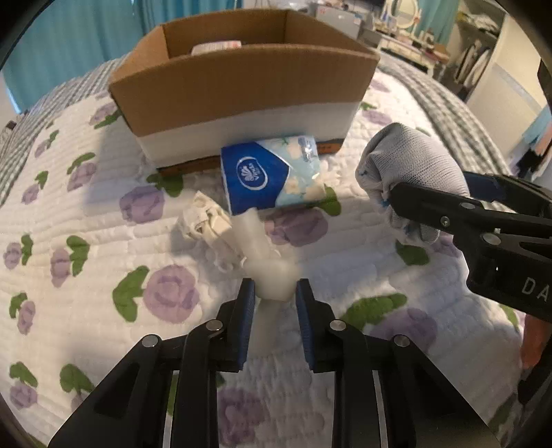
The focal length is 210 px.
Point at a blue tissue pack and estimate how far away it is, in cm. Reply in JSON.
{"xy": [271, 173], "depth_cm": 14.2}
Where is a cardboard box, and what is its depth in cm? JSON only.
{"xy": [297, 77], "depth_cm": 10.5}
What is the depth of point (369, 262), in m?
0.139
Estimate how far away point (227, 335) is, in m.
0.074
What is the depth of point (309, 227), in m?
0.156
